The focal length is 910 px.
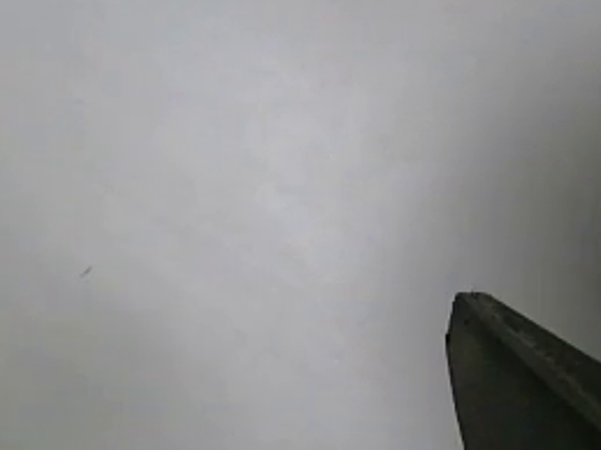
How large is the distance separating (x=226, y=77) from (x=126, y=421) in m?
0.168

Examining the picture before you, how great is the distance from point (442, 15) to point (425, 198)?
3.69 inches

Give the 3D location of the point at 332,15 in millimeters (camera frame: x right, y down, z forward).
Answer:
(15, -104, 451)

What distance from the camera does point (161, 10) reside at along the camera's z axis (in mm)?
432

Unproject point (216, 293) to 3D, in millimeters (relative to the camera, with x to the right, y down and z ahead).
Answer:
(-40, 32, 426)

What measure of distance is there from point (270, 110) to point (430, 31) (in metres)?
0.092

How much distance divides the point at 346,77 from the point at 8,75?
163mm

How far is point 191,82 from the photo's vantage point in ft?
1.419

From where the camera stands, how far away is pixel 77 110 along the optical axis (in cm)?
41.9

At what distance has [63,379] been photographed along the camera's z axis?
40.7 centimetres

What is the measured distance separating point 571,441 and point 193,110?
1.153ft

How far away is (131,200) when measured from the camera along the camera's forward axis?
421mm

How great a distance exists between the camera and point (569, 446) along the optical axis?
0.099 meters

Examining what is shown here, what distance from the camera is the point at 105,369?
411 mm

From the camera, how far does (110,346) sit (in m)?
0.413

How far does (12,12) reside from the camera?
416 millimetres

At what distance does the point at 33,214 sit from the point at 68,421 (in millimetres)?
95

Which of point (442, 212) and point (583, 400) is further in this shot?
point (442, 212)

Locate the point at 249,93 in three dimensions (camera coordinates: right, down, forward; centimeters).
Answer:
(-2.5, -6.3, 43.8)
